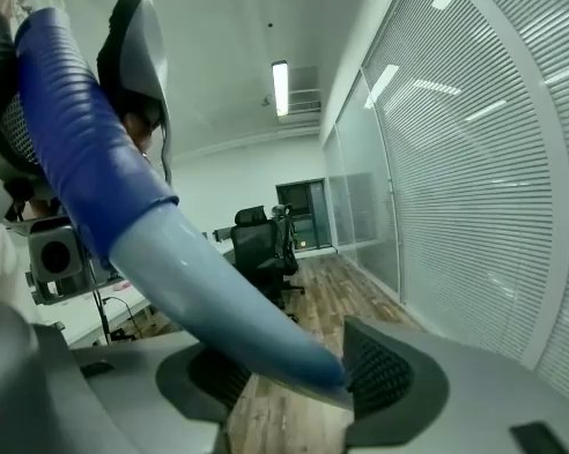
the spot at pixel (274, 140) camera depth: 3.9 metres
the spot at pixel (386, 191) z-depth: 1.5 metres
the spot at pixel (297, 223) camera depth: 4.4 metres
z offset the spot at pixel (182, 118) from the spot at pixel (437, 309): 2.1 metres
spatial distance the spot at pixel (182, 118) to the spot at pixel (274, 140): 2.1 metres
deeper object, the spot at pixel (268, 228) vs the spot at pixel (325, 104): The spot at pixel (325, 104)
